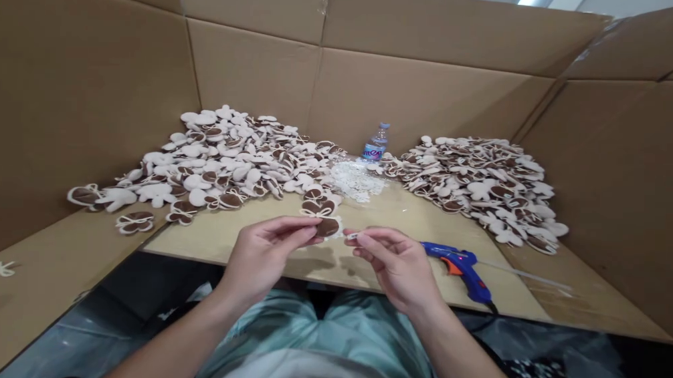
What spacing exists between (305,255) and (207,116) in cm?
57.1

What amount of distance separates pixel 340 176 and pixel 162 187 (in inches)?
16.54

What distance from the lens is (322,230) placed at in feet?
0.840

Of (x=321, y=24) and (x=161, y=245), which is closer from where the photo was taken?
(x=161, y=245)

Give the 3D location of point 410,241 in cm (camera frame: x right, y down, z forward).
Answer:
(9.4, 8.6, 29.0)

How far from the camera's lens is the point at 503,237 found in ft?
1.667

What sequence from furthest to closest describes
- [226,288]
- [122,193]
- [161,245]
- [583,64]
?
[583,64], [122,193], [161,245], [226,288]

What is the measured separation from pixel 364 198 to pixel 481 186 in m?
0.297

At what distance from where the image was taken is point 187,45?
1.482 feet

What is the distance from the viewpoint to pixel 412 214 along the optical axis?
54.7 centimetres

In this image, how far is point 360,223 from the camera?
0.483m

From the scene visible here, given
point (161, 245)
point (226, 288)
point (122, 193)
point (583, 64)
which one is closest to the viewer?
point (226, 288)

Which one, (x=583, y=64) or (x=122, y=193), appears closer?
(x=122, y=193)

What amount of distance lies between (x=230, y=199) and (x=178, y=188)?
126mm

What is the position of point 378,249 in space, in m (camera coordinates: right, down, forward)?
(0.048, 0.093, 0.265)

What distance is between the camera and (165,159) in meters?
0.453

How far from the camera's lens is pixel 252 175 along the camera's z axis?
0.468 metres

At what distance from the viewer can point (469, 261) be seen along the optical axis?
1.373 feet

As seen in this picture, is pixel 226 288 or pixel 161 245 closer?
pixel 226 288

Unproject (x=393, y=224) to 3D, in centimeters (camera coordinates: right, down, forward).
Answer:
(12.8, 10.3, 50.3)

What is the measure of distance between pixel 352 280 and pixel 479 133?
763mm

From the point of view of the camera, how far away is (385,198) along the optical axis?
58.3 centimetres

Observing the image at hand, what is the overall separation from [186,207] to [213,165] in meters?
0.171
